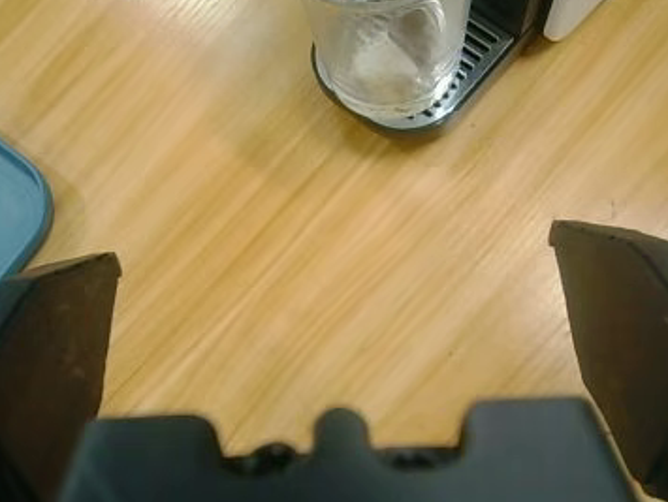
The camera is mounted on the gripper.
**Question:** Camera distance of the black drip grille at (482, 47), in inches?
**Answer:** 10.9 inches

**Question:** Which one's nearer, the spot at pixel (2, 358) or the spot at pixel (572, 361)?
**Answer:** the spot at pixel (2, 358)

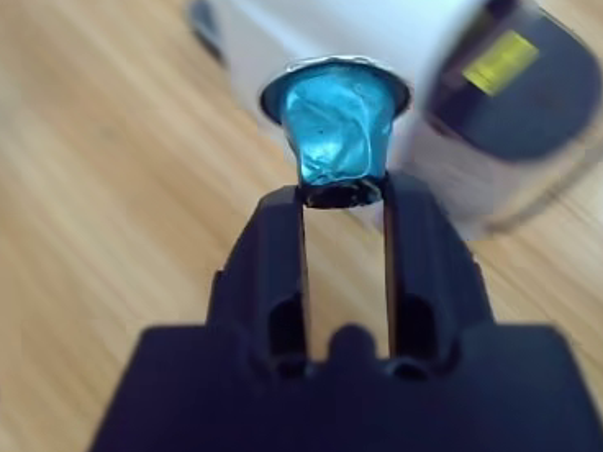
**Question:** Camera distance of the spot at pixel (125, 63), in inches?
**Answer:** 17.8 inches

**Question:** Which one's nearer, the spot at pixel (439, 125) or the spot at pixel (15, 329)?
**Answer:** the spot at pixel (439, 125)

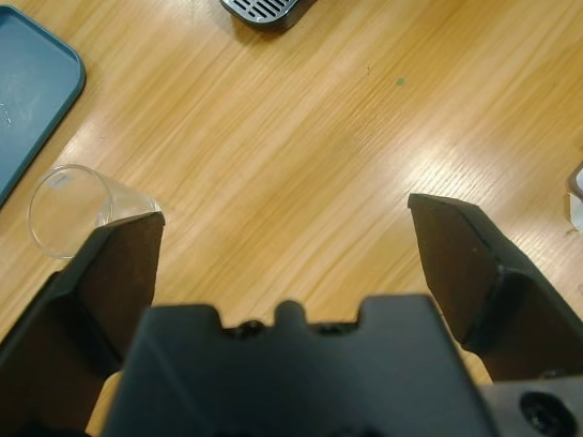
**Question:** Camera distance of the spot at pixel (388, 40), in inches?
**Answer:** 12.2 inches

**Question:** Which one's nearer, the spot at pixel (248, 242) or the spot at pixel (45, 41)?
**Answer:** the spot at pixel (248, 242)

